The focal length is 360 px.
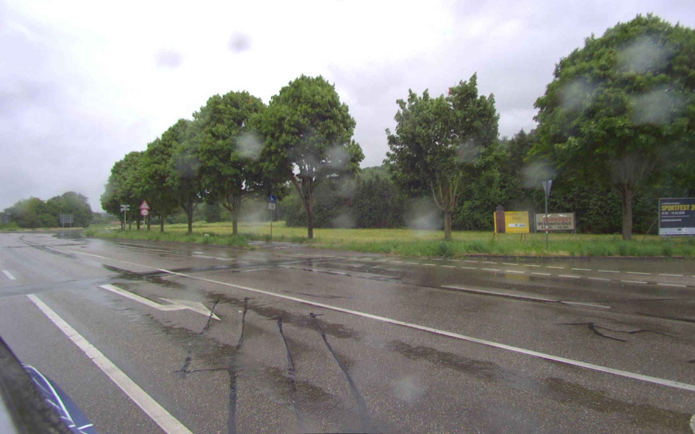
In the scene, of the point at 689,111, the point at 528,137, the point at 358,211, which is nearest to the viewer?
the point at 689,111

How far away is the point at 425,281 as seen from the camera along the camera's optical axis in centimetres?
2126

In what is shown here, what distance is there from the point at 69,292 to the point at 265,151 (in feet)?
52.1

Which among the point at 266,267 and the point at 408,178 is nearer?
the point at 266,267

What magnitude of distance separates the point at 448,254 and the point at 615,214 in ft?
99.5

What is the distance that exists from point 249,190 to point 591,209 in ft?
110

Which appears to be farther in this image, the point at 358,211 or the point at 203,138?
the point at 358,211

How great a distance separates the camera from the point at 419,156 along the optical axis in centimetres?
2001

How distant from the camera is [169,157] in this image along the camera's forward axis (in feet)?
119

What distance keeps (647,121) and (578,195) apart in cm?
2493

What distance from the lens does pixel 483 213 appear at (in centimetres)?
4559

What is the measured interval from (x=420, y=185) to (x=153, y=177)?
26917mm

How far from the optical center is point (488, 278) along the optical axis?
1498 cm

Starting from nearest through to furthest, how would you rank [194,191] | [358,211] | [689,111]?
[689,111]
[194,191]
[358,211]

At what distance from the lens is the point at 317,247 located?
65.4 feet

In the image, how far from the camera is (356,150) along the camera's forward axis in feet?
78.2

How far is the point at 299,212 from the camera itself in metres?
74.6

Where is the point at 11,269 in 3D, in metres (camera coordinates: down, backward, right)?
(1.73, -12.04, -11.02)

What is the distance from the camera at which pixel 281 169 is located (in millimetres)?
23650

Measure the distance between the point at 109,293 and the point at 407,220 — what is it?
158 ft

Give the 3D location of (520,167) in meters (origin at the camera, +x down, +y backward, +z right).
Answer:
(-5.82, -44.43, 21.93)

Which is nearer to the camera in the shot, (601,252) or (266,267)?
(266,267)

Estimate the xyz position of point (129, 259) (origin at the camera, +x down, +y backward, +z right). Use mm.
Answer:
(1775, -14920, -8775)
